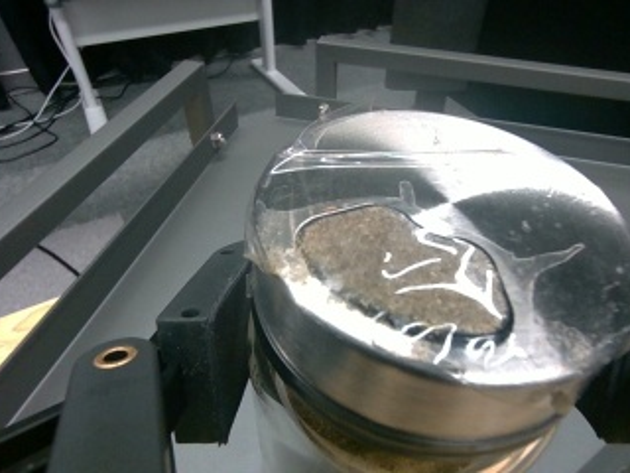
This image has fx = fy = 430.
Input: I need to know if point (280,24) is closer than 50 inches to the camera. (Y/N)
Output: N.
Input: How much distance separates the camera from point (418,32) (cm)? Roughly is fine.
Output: 107 centimetres.
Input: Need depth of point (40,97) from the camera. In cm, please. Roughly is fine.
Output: 192 centimetres.
